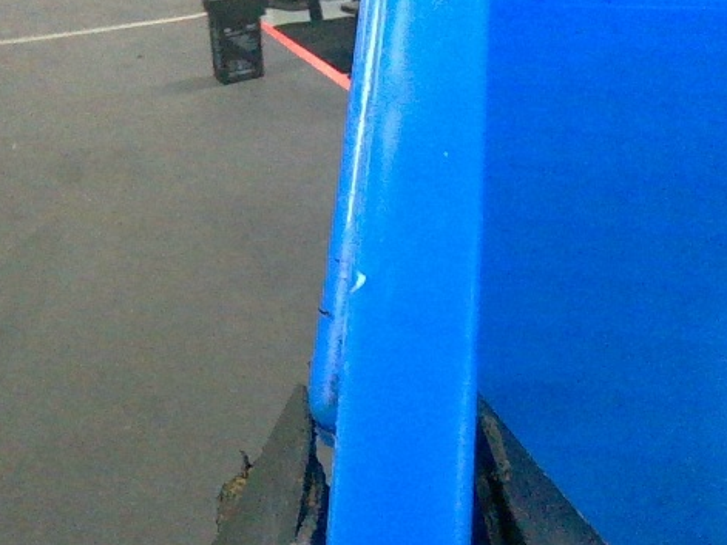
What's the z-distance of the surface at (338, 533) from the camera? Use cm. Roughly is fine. It's about 7 centimeters away.
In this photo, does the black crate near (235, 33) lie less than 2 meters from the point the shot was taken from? Yes
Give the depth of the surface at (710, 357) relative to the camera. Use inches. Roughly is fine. Depth: 9 inches.
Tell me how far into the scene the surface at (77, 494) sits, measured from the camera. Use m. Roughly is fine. Its depth is about 0.41 meters.
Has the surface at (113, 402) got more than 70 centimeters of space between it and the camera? No
